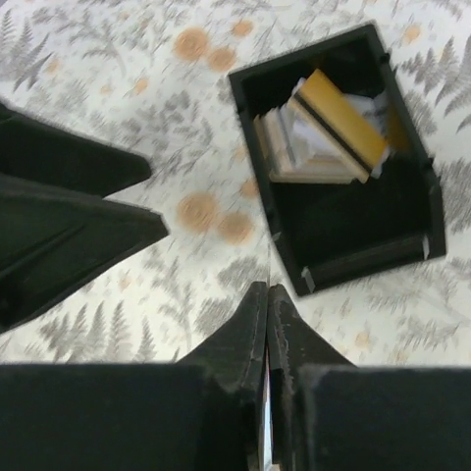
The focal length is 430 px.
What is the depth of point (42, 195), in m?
0.165
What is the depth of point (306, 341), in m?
0.091
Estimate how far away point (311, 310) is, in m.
0.358
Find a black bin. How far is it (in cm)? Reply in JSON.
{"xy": [354, 230], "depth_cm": 36.2}
